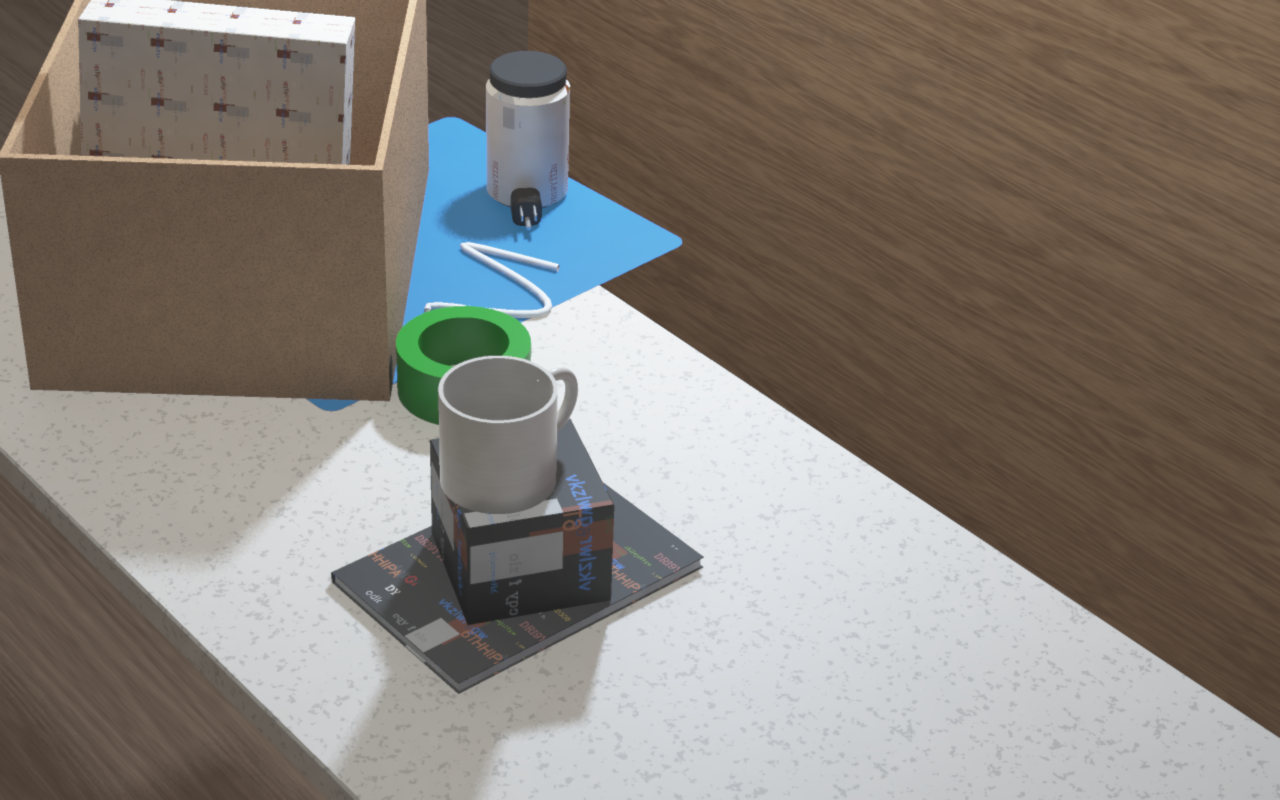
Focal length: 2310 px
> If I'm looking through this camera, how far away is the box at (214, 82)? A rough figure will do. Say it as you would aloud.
one hundred eighty-nine centimetres
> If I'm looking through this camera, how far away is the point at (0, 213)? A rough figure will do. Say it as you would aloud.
two hundred seventeen centimetres
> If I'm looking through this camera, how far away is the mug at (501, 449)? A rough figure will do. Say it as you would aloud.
one hundred sixty-one centimetres
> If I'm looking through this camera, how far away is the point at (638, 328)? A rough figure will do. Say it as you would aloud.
two hundred four centimetres
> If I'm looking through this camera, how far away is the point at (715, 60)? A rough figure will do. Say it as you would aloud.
two hundred forty centimetres
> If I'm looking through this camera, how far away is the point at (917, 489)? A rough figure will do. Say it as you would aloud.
two hundred thirty-nine centimetres
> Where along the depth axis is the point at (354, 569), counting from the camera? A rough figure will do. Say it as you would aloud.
one hundred seventy-three centimetres
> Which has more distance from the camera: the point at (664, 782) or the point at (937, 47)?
the point at (937, 47)
